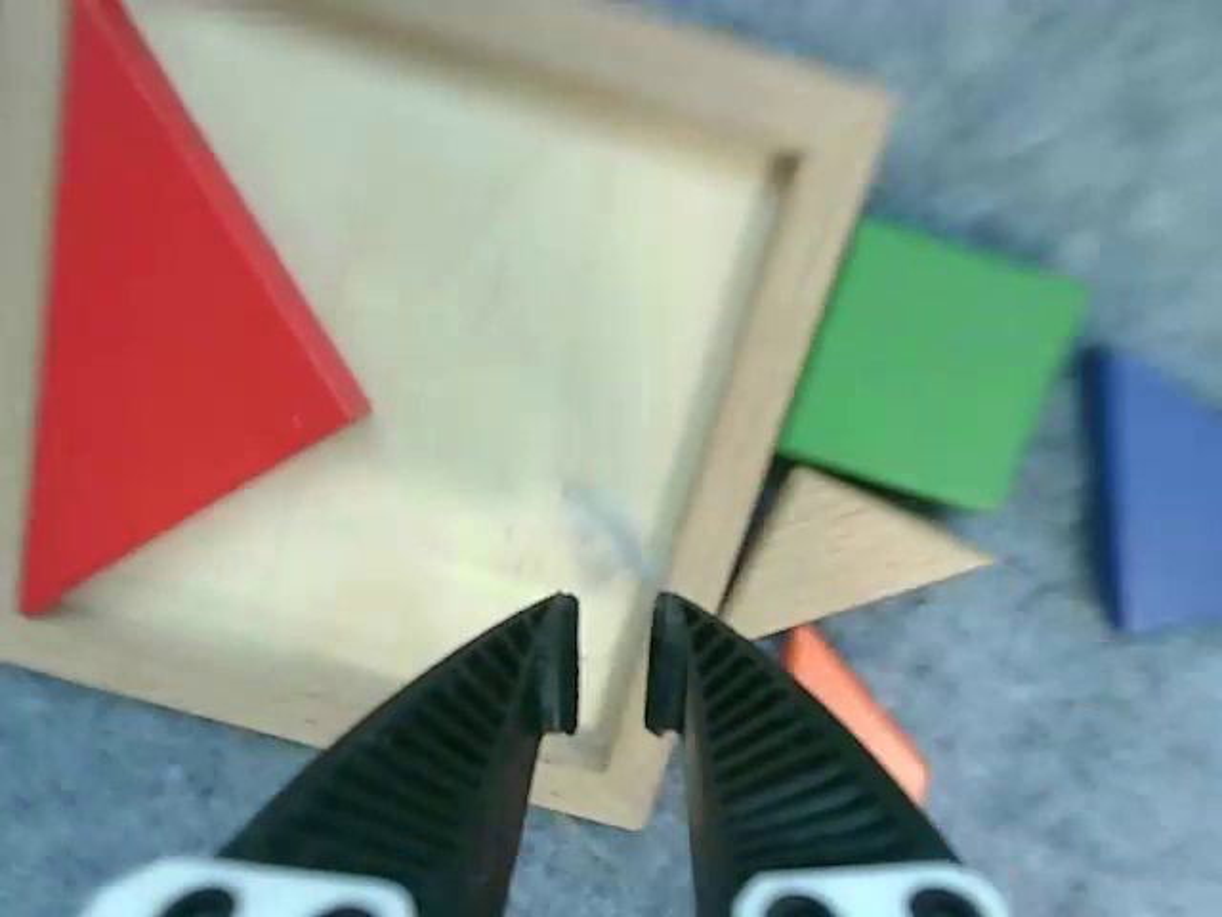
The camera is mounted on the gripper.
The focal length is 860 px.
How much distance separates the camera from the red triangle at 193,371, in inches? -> about 4.8 in
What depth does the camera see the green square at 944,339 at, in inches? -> about 4.7 in
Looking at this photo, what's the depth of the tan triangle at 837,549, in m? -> about 0.132 m
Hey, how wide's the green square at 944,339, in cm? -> about 3.4 cm
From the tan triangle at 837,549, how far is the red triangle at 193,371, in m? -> about 0.097 m
